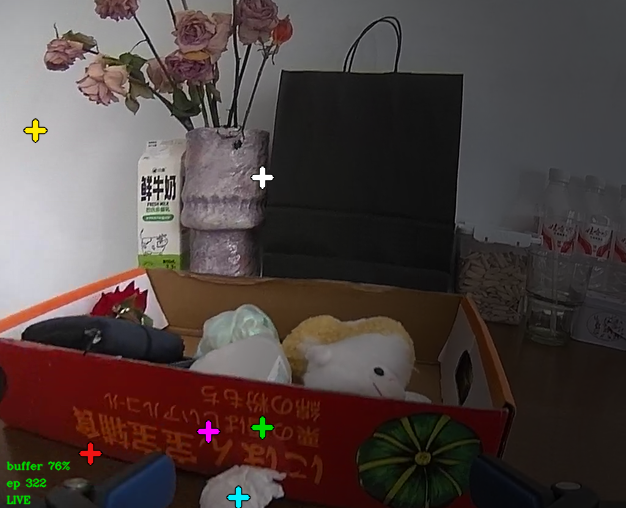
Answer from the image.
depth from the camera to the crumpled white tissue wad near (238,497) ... 18.7 cm
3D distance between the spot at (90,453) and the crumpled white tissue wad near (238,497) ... 11.9 cm
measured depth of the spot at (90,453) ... 24.1 cm
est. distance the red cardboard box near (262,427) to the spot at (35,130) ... 95.8 cm
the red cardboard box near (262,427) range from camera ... 20.6 cm
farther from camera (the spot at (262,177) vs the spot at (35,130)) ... The spot at (35,130)
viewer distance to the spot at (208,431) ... 21.4 cm
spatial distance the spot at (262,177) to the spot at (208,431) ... 49.9 cm
